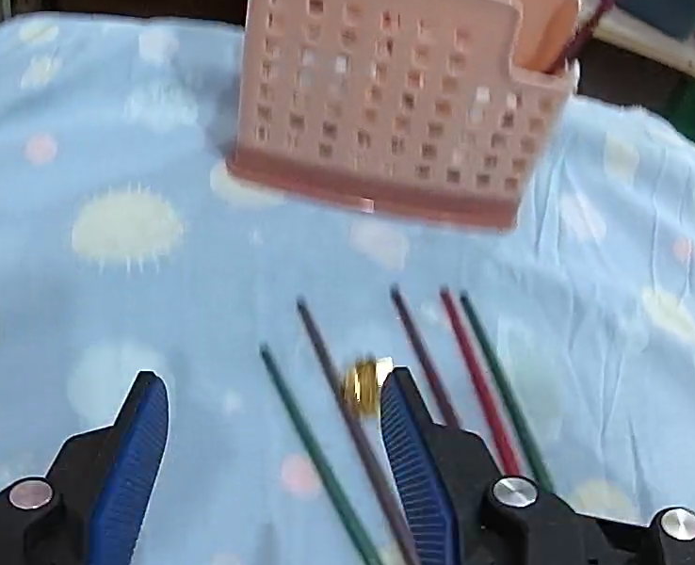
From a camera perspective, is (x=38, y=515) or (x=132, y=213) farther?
(x=132, y=213)

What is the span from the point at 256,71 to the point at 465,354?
0.611 ft

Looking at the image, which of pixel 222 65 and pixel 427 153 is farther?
pixel 222 65

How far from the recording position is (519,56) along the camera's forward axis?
0.334 meters

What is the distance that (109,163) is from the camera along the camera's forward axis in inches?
12.78

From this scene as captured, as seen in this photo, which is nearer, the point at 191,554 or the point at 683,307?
the point at 191,554

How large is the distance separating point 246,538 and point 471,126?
9.26 inches

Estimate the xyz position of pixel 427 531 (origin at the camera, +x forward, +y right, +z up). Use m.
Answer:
(0.088, 0.014, -0.040)

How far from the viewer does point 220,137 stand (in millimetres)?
368

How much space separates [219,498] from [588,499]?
175 millimetres

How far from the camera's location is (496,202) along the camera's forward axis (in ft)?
1.153

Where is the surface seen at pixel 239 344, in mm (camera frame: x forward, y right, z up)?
(270, -50, -29)

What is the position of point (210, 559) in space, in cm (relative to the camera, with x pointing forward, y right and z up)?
(20.4, -5.0, -11.0)

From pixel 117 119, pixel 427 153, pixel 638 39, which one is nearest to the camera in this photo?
pixel 427 153

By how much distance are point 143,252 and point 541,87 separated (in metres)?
0.228

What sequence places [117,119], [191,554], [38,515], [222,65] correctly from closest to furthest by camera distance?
[38,515] → [191,554] → [117,119] → [222,65]

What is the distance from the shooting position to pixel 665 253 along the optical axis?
0.384m

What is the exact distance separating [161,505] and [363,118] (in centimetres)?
22.0

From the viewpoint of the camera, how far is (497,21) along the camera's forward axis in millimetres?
259

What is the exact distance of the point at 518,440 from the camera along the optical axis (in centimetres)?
26.9

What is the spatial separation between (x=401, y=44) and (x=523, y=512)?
0.248 m

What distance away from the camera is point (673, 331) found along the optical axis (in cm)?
32.8

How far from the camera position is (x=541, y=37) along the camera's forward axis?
323 mm
